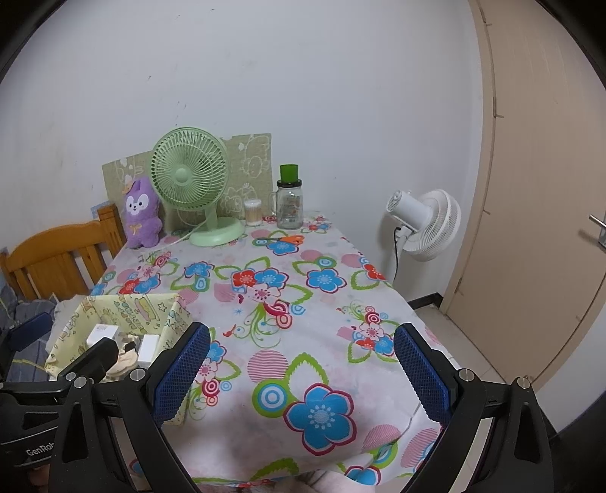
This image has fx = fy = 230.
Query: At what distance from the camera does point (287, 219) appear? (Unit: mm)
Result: about 667 millimetres
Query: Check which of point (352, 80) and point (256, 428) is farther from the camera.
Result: point (352, 80)
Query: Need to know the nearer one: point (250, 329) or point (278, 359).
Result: point (278, 359)
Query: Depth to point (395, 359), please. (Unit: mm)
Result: about 293 millimetres
